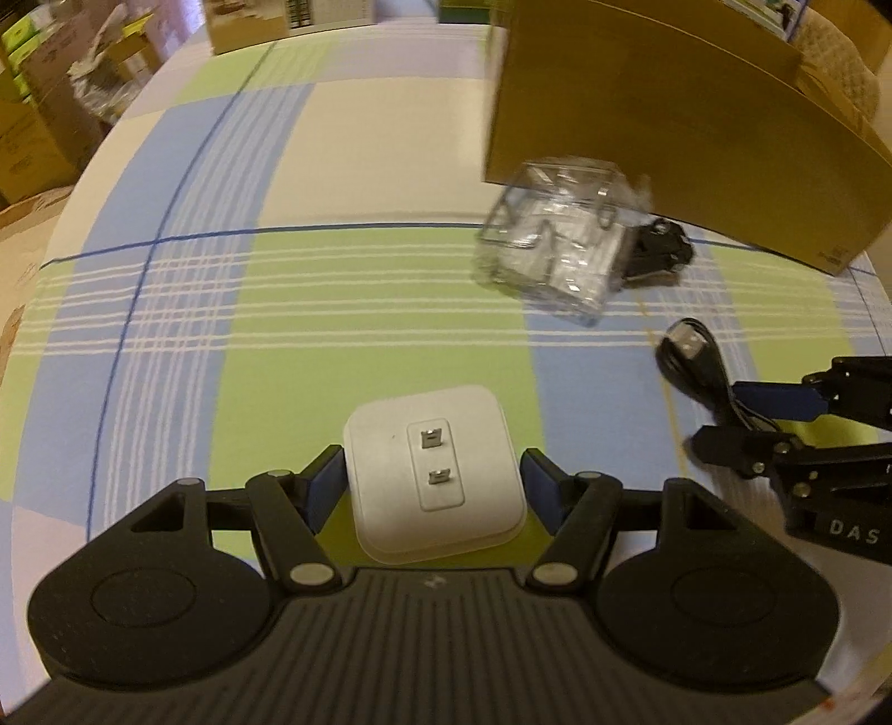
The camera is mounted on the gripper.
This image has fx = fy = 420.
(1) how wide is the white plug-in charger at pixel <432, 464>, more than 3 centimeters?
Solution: Yes.
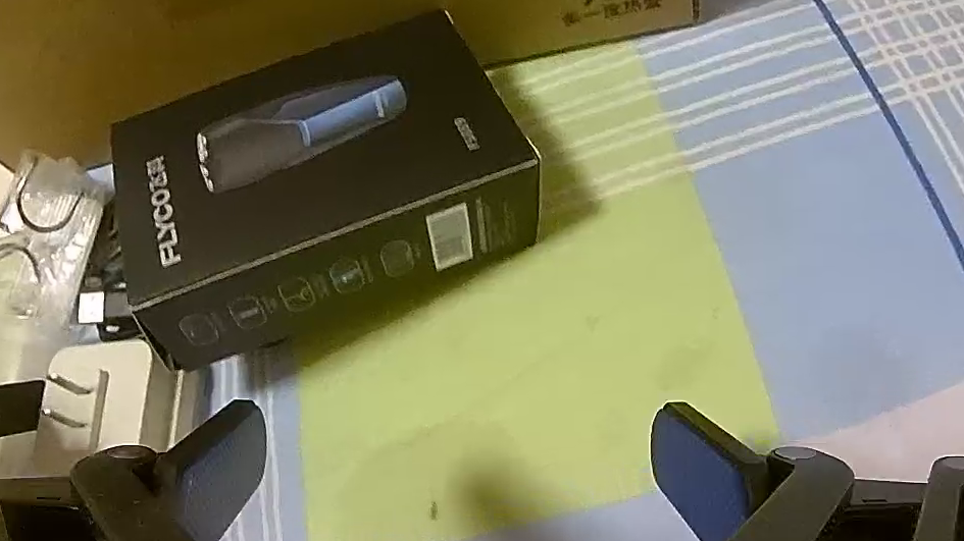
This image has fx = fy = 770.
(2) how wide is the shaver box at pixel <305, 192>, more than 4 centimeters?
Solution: Yes.
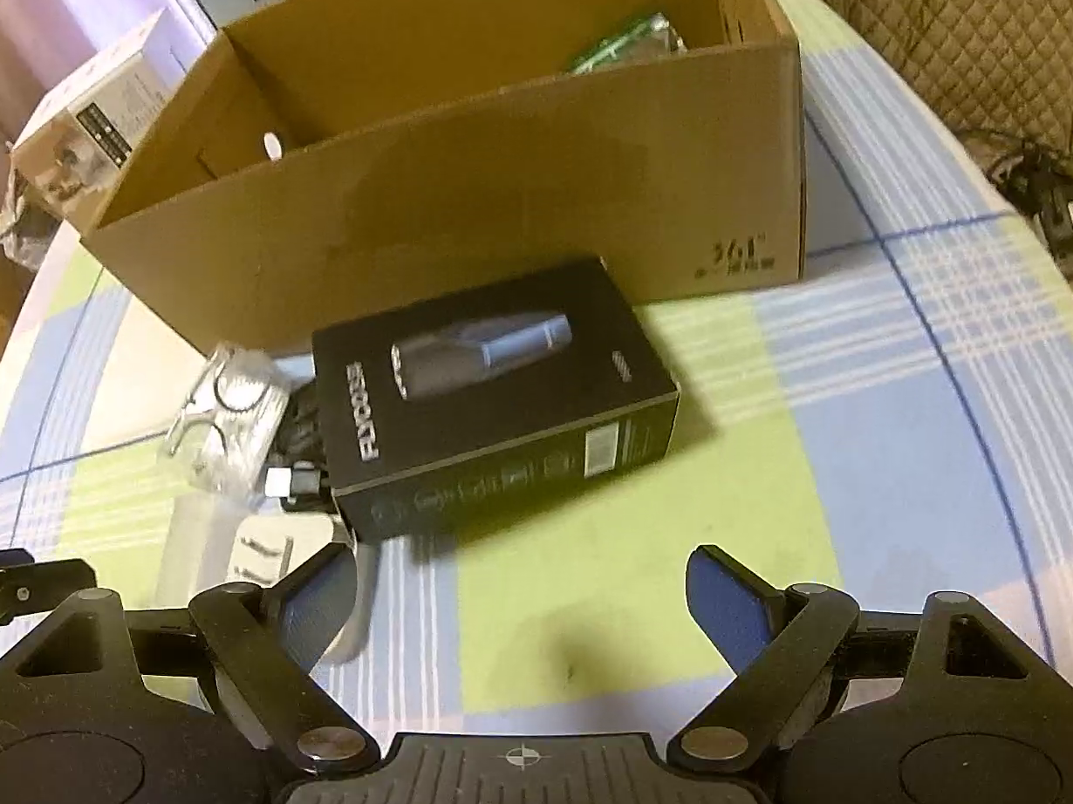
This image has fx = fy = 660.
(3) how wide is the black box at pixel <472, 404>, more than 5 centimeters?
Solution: Yes.
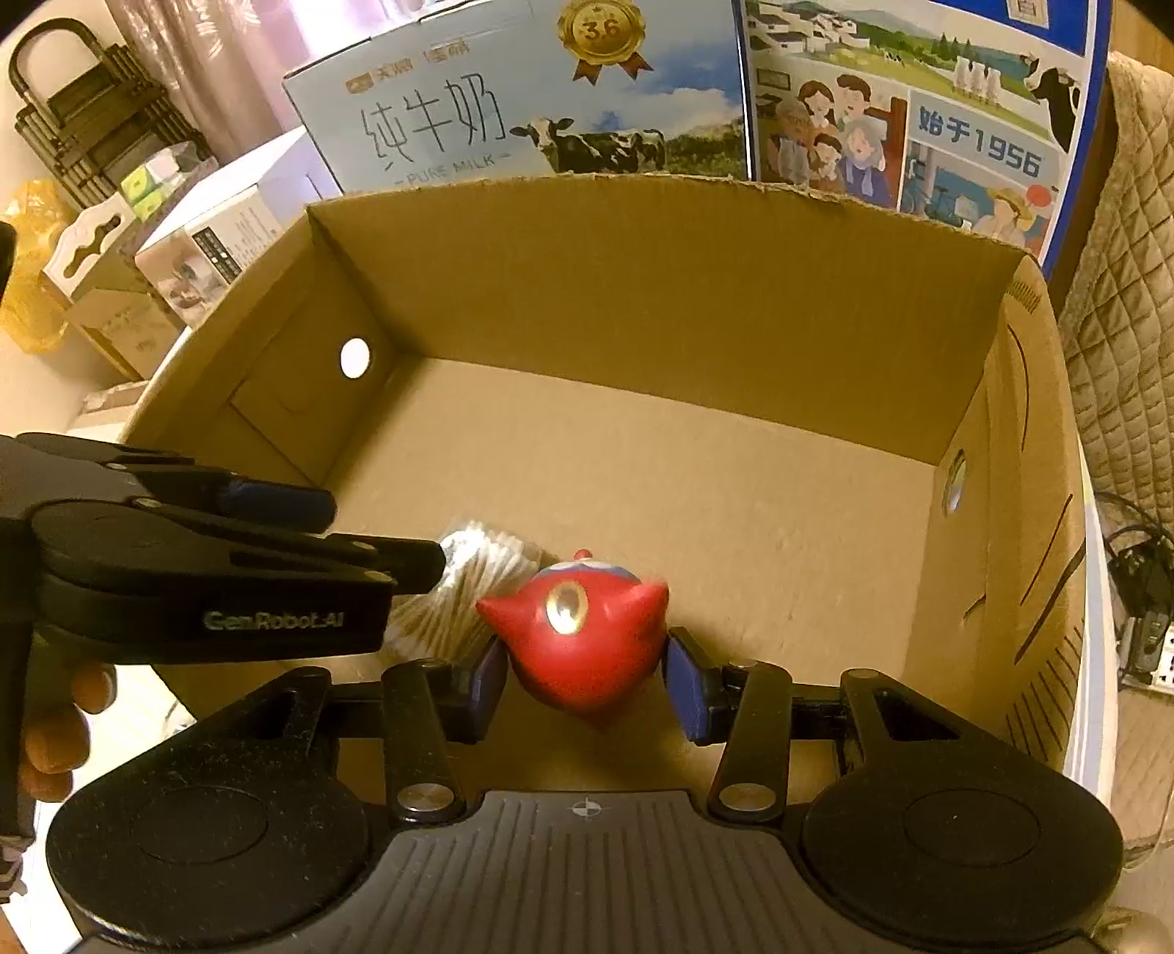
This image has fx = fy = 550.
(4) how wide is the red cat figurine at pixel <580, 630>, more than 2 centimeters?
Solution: Yes.
